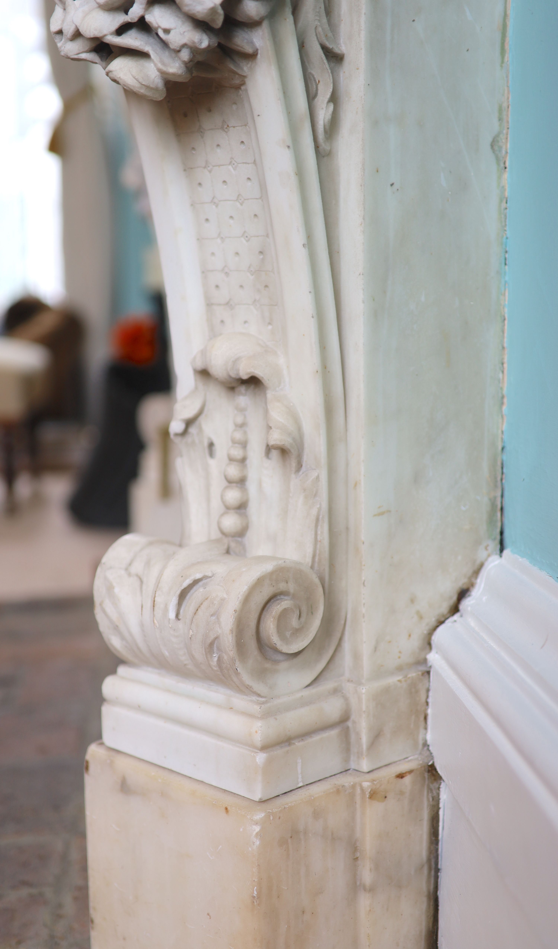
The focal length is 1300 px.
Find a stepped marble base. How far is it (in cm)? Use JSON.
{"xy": [228, 732], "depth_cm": 86.7}
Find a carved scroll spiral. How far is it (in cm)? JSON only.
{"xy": [212, 614], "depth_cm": 85.3}
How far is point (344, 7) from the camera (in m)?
0.843
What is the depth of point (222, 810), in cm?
85.8
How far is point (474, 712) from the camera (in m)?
0.868
